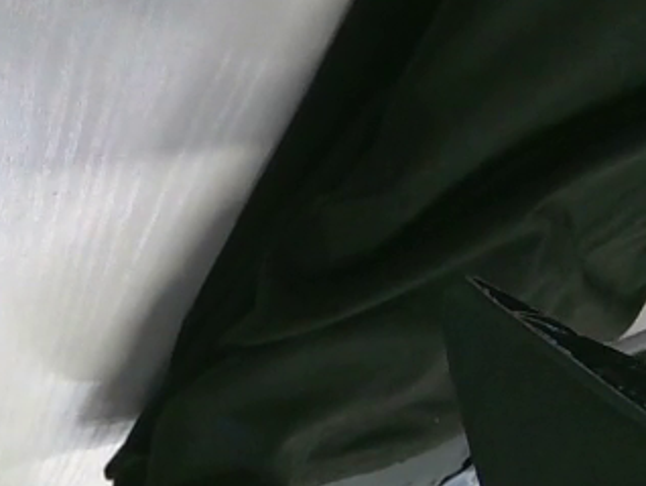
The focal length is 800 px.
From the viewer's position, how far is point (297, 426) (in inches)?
7.58

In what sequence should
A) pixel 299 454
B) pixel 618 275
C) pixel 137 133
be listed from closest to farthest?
pixel 137 133 < pixel 299 454 < pixel 618 275

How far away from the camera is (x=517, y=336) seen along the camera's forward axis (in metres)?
0.12

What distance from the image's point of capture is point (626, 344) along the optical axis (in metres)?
0.62

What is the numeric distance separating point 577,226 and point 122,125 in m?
0.12

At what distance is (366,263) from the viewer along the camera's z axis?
16.6 cm

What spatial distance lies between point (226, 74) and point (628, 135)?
0.08 metres

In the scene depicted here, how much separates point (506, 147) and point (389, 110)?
2.4 cm

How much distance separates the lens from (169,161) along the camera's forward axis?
15.4cm

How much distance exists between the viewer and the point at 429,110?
14.5cm

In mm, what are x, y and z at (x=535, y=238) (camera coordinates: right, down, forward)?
(46, -1, 184)

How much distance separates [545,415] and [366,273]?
0.209 ft

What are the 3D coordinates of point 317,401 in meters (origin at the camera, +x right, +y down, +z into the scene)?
(-0.002, 0.037, 0.191)

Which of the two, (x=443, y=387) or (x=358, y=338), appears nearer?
(x=358, y=338)

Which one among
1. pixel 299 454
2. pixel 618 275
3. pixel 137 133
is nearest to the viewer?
pixel 137 133

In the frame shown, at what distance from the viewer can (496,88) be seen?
14.5cm

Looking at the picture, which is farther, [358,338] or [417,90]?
[358,338]

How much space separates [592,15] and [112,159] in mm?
90

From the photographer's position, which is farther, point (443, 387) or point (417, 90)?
point (443, 387)

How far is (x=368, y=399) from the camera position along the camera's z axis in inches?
7.88

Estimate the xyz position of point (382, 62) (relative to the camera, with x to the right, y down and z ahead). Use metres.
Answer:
(0.011, -0.034, 0.152)

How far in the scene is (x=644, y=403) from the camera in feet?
0.30

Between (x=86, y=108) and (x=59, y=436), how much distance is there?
0.398ft
